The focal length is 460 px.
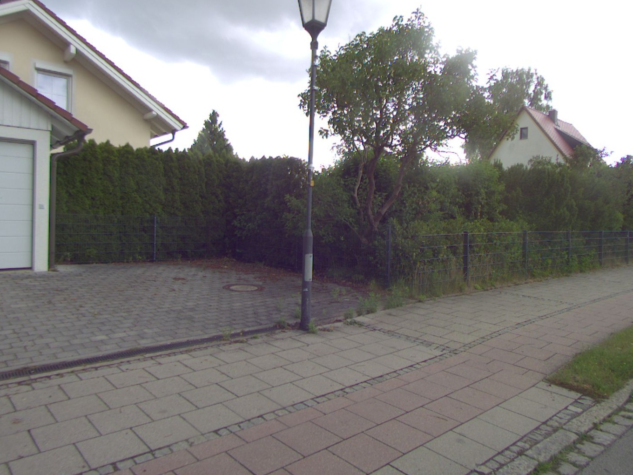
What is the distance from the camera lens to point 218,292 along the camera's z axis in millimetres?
7569

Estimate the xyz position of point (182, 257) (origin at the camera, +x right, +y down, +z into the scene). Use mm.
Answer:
(-3421, 497, 11604)

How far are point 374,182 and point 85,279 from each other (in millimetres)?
5450

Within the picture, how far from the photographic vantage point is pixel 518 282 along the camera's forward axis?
391 inches

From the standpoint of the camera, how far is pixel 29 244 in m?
8.22

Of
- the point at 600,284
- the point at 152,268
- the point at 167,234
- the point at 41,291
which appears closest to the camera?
the point at 41,291

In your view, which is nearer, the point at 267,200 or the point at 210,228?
the point at 267,200

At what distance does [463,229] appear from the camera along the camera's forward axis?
9.93 metres

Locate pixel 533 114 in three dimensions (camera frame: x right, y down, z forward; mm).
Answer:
(15627, -8553, 33934)

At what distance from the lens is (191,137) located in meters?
36.1

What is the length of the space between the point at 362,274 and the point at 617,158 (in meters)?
16.1

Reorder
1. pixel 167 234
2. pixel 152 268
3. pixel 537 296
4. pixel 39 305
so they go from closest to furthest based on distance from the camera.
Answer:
pixel 39 305 < pixel 537 296 < pixel 152 268 < pixel 167 234

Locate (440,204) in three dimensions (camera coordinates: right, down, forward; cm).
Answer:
(285, -74, 1078)

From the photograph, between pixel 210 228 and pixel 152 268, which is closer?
pixel 152 268

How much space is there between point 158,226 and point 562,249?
33.2 ft

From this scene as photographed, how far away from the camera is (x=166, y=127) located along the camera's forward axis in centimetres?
1638

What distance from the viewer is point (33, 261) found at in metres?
8.21

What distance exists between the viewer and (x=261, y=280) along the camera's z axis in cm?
887

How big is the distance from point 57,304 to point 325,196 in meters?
4.92

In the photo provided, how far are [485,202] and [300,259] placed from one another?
5.42 metres

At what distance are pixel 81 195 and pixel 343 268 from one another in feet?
19.4

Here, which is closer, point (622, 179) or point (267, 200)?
point (267, 200)

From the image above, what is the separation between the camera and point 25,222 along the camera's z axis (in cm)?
816
